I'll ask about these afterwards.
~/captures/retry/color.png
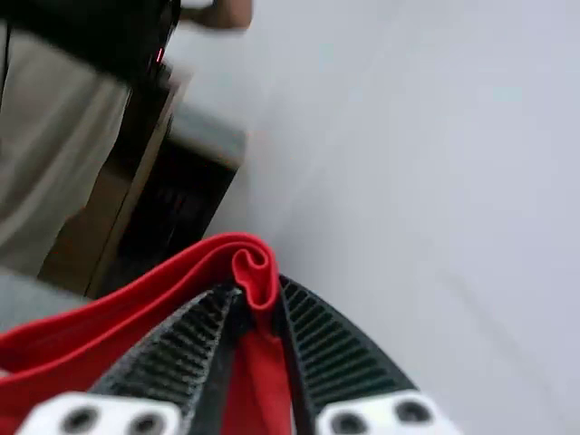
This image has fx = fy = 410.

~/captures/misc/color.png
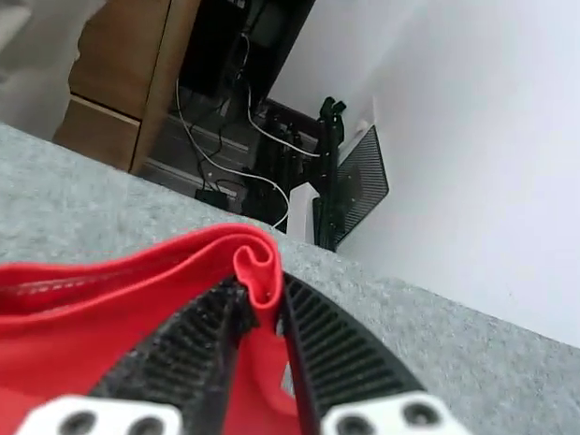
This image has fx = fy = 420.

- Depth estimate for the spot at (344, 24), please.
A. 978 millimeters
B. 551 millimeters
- A
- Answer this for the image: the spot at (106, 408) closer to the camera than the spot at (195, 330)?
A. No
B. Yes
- B
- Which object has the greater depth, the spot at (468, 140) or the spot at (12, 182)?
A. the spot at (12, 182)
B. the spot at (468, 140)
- B
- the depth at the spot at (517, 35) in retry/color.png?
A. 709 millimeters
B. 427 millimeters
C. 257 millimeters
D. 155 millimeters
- A
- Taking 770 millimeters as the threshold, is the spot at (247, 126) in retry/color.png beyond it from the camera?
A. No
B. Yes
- B
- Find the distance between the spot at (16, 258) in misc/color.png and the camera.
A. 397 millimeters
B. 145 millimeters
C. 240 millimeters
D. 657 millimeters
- C
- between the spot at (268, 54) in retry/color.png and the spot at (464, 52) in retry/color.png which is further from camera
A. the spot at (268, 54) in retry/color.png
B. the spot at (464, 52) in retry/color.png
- A
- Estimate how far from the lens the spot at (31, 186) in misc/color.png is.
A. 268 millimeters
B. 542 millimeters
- A
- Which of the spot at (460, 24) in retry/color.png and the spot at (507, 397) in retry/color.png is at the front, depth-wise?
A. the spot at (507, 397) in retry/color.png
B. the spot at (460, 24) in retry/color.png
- A
